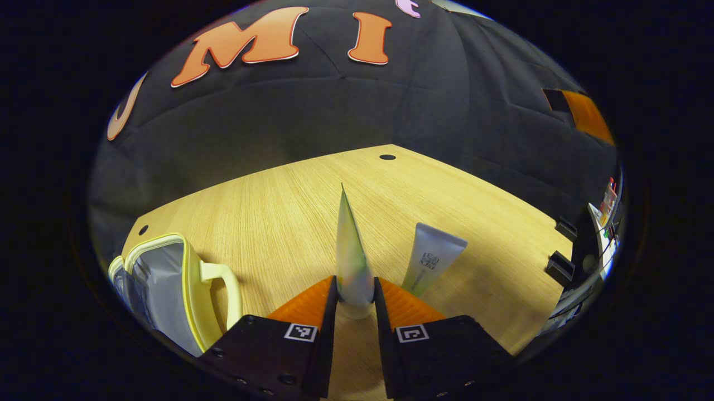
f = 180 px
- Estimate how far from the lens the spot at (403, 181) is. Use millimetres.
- Roughly 437 millimetres from the viewpoint.
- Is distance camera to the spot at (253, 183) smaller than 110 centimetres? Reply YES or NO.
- YES
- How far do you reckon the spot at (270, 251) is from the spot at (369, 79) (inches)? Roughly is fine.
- It comes to 26 inches.
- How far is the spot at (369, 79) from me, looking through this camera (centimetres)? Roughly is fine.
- Estimated at 49 centimetres.
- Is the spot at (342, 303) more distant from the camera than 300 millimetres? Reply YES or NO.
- NO
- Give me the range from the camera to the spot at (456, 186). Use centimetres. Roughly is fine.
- About 42 centimetres.
